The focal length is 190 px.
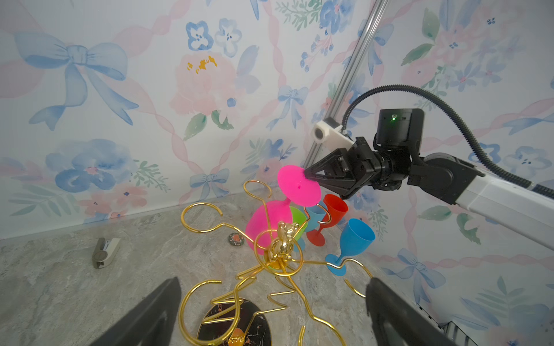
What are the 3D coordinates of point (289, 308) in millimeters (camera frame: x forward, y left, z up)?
(496, -41, -316)

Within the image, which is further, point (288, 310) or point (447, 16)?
point (447, 16)

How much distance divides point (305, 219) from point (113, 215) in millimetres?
536

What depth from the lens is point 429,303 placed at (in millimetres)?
668

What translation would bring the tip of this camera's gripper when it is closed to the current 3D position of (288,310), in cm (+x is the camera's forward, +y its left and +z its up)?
(39.5, -3.7, -26.8)

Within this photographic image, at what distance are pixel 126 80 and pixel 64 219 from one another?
14.02 inches

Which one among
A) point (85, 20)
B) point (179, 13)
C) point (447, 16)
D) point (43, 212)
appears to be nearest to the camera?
point (85, 20)

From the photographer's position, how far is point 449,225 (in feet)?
1.982

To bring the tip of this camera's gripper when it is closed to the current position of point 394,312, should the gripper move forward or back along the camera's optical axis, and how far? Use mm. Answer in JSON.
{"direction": "back", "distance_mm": 22}

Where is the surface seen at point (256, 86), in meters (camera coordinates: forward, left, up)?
(0.598, 0.051, 0.260)

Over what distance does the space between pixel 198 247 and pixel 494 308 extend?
85.5 cm

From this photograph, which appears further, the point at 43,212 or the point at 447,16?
the point at 447,16

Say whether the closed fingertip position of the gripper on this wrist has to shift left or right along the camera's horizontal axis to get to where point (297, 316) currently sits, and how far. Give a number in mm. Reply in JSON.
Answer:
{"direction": "right", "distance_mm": 61}

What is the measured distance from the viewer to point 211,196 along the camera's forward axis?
727 millimetres

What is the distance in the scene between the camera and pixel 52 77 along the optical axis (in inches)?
13.57

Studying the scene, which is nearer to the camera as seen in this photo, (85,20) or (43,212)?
(85,20)

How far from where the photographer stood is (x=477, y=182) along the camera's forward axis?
0.914ft

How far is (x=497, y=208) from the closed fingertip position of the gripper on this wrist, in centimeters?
36.5

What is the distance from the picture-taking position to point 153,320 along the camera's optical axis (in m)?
0.074

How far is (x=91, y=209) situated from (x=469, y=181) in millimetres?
788

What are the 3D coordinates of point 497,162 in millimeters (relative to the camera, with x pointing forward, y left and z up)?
(515, -597, 36)

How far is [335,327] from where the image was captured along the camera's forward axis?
49.2 centimetres

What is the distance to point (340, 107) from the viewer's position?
0.843 meters

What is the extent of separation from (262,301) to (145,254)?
0.309 meters

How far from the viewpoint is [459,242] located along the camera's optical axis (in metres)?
0.591

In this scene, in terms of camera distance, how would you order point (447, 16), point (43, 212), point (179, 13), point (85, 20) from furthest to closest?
point (447, 16)
point (43, 212)
point (179, 13)
point (85, 20)

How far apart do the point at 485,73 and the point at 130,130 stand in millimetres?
921
